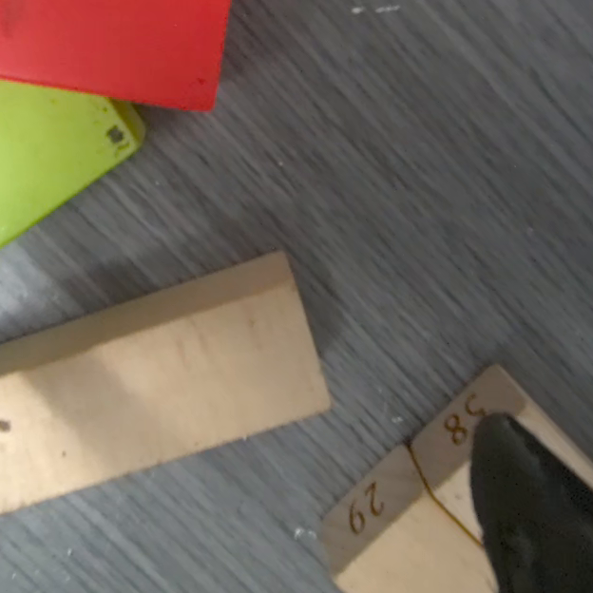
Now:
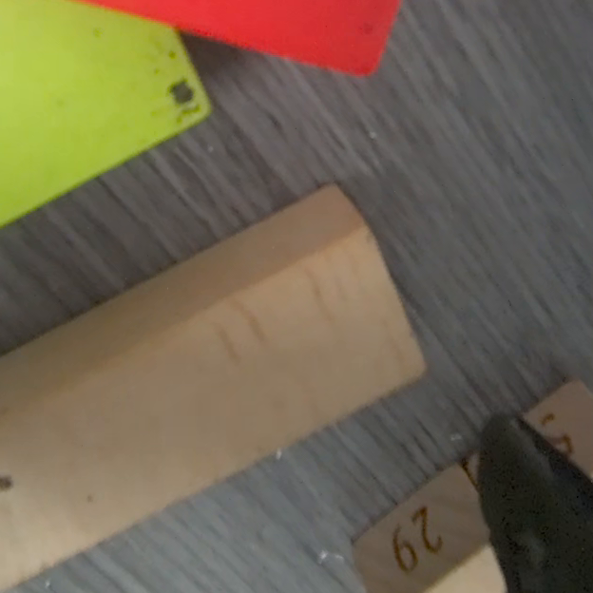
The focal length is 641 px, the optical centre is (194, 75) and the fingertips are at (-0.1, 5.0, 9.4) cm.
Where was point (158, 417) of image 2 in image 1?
[125, 388]
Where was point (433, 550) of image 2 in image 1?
[377, 514]
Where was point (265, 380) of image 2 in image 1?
[206, 384]
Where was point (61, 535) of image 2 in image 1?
[39, 478]
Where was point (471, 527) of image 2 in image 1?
[405, 490]
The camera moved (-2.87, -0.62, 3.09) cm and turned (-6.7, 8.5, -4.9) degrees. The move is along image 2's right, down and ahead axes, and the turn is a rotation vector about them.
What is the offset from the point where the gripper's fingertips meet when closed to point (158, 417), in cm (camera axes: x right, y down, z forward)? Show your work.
In image 1: (125, 388)
Lens distortion: small
With the camera's turn undone = (125, 388) rotated by (6.7, -8.5, 4.9) degrees = (9, 297)
Parallax in x = 9 - 158 = -149 px
Pixels from centre = 9 - 194 = -185 px
Depth = (focal length × move right - pixels from centre × move ahead) / parallax = (641 × (-2.87) - (-185) × 3.09) / (-149) = (-1839.67 - (-571.65)) / (-149) = -1268.02 / (-149) = 8.5 cm
Right of the camera ≈ -0.5 cm
Down from the camera ≈ 4.3 cm
Offset = (right, down, depth) - fingertips = (-0.5, 4.3, 8.5) - (-0.1, 5.0, 9.4) = (-0.4, -0.7, -0.9) cm
Between the fingers? maybe
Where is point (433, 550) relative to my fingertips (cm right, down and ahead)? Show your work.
In image 1: (377, 514)
Lens distortion: small
With the camera's turn undone = (377, 514) rotated by (6.7, -8.5, 4.9) degrees = (238, 411)
Parallax in x = 238 - 433 = -195 px
Pixels from centre = 238 - 194 = 44 px
Depth = (focal length × move right - pixels from centre × move ahead) / parallax = (641 × (-2.87) - 44 × 3.09) / (-195) = (-1839.67 - 135.96) / (-195) = -1975.63 / (-195) = 10.1 cm
Right of the camera ≈ 3.8 cm
Down from the camera ≈ 7.0 cm
Offset = (right, down, depth) - fingertips = (3.8, 7.0, 10.1) - (-0.1, 5.0, 9.4) = (3.9, 2.0, 0.7) cm
Between the fingers? no
